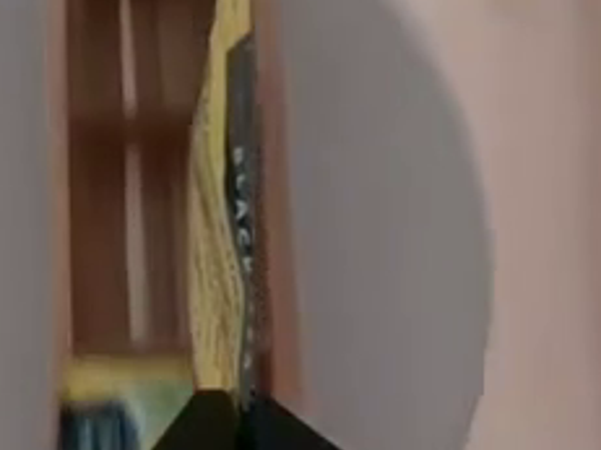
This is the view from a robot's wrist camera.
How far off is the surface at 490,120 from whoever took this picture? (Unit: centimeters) 34.0
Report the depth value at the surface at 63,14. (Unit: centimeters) 27.9
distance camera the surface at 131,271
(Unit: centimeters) 30.8
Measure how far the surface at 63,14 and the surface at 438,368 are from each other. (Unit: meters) 0.182
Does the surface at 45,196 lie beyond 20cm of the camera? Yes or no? Yes
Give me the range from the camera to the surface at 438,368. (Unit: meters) 0.317
